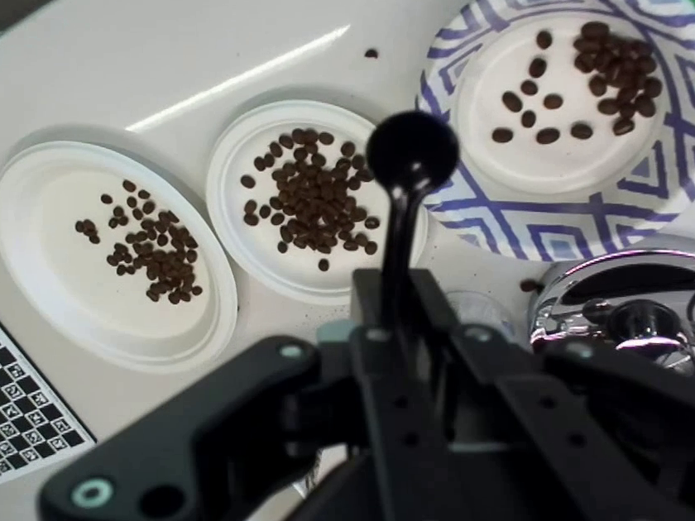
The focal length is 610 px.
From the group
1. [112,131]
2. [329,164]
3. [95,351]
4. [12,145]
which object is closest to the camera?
[329,164]

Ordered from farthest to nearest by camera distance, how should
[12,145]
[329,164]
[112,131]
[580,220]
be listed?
[12,145] > [112,131] > [329,164] > [580,220]

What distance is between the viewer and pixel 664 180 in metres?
0.32

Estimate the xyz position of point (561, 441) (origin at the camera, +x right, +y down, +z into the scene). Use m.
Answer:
(0.031, 0.026, 0.093)

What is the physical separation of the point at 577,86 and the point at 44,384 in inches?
21.85

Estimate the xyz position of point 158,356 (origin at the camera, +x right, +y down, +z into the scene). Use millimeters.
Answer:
(-166, 84, 518)

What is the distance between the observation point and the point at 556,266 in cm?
38.4

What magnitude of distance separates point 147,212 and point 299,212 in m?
0.12

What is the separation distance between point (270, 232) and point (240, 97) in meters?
0.10

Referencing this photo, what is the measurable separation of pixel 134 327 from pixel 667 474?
477 millimetres

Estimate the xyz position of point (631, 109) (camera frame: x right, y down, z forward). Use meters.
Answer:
(0.142, -0.077, 0.324)

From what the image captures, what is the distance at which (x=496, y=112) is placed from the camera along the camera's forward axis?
13.49 inches

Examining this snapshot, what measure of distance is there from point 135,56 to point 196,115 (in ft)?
0.18

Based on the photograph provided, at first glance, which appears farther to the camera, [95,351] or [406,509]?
[95,351]

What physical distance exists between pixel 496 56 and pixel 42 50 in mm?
296

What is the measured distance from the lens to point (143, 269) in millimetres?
479

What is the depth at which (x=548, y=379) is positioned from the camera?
0.11m

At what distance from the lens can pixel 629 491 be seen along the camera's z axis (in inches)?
3.16

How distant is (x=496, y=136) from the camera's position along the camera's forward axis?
348 mm

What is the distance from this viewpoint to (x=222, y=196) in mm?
409

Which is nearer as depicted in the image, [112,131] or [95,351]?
[112,131]

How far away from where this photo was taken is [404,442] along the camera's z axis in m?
0.09

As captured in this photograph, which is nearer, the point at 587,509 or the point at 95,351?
the point at 587,509
